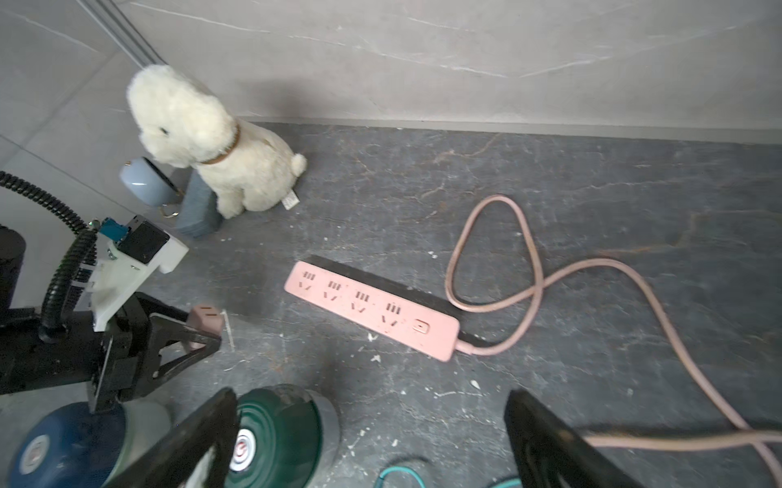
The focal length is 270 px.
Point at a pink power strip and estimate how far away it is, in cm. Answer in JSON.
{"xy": [425, 329], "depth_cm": 29.6}
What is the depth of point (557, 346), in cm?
28.3
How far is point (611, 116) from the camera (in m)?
0.37
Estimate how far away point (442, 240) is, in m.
0.37
